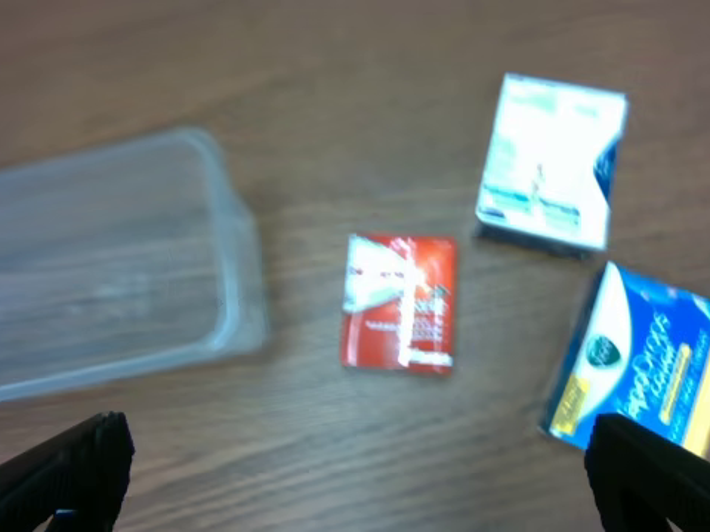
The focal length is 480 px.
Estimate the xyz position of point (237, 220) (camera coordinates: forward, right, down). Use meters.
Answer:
(0.367, -0.090, -0.035)

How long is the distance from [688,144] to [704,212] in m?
0.051

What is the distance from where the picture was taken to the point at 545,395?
0.312 m

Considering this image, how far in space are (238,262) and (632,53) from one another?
1.100ft

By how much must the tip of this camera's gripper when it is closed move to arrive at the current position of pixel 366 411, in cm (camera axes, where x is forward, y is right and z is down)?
(22.9, 0.8, 6.4)

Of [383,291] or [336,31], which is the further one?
[336,31]

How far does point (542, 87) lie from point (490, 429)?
9.07 inches

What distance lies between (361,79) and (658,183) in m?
0.232

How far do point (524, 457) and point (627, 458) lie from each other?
0.820 ft

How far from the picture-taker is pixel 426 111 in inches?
14.53

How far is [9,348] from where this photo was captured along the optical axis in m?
0.366

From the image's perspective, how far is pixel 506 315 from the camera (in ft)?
1.072

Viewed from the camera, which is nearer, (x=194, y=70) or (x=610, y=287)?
(x=610, y=287)

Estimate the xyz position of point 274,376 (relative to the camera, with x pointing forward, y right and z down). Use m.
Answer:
(0.337, -0.056, 0.077)

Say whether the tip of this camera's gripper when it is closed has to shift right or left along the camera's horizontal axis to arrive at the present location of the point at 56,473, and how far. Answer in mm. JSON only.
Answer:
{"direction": "left", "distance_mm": 46}

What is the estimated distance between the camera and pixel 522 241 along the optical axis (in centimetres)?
32.3

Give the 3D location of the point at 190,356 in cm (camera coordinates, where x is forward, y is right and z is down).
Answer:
(34.5, -11.9, 6.6)

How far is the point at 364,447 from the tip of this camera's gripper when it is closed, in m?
0.240

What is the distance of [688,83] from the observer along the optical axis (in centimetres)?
34.9

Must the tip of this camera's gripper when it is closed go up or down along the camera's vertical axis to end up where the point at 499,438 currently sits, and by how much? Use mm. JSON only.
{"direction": "down", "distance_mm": 77}

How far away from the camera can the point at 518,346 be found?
12.65 inches

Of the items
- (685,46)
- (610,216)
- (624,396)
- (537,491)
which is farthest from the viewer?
(685,46)

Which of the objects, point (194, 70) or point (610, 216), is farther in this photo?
point (194, 70)

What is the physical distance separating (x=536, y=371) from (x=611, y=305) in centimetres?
6.4

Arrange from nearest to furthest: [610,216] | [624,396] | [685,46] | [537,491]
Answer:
[624,396]
[537,491]
[610,216]
[685,46]

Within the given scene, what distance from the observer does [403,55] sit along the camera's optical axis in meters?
0.383

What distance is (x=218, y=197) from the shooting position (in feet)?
1.226
